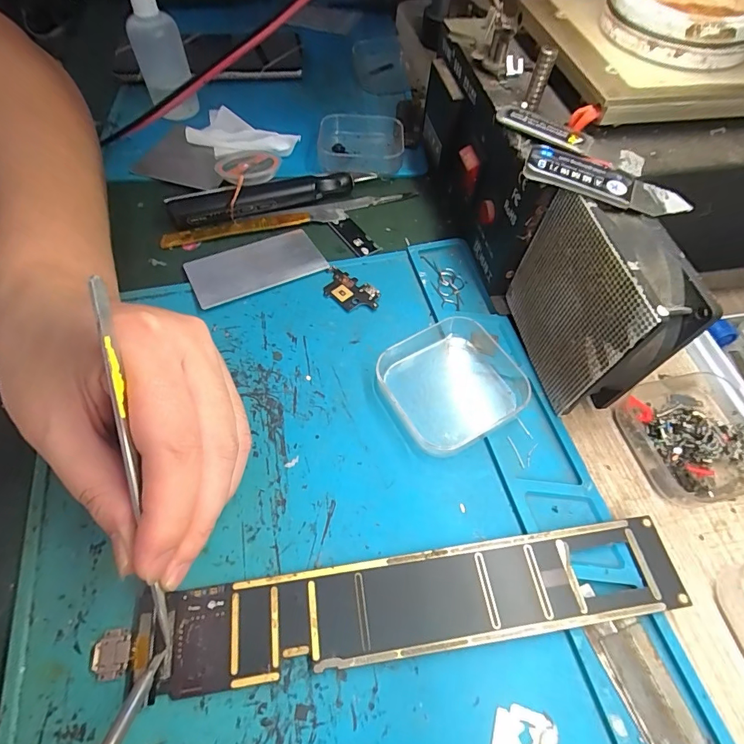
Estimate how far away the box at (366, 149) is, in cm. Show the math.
Endpoints: (317, 145), (404, 145)
Actual size: about 6.6 cm
Apparent size = 404 - 317 = 87 px
Focal length: about 430 px
Depth = focal length * actual size / apparent size = 430 * 6.6 / 87 = 32.6 cm
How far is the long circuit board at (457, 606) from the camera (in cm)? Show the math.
Endpoints: (172, 646), (669, 559)
Actual size: about 20.3 cm
Apparent size = sqrt((669 - 172)^2 + (646 - 559)^2) = 505 px
Depth = focal length * actual size / apparent size = 430 * 20.3 / 505 = 17.3 cm
